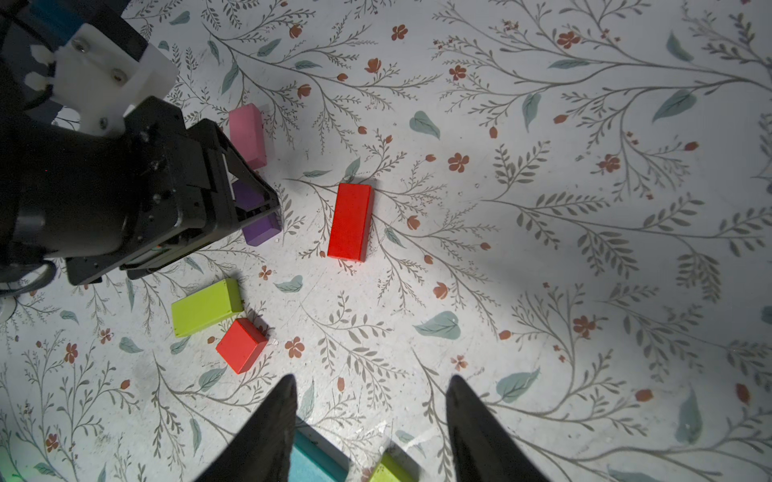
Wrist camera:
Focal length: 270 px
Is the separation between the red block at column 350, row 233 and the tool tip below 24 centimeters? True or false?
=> true
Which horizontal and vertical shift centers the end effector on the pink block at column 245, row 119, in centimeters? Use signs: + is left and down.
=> +13.0, -6.4
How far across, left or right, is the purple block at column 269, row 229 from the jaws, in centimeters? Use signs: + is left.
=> +9.5
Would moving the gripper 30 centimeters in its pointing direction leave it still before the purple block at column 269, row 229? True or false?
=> false
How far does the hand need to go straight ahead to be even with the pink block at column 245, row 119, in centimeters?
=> 22.6
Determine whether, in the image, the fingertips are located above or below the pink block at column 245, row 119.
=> below
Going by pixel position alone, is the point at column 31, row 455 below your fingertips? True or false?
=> true
